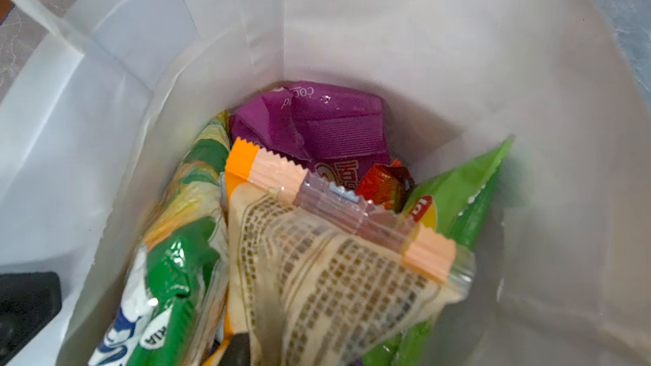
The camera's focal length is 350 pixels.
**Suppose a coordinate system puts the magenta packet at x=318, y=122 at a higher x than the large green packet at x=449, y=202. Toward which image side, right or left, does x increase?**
Left

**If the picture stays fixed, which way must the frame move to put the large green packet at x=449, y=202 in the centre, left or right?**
Right

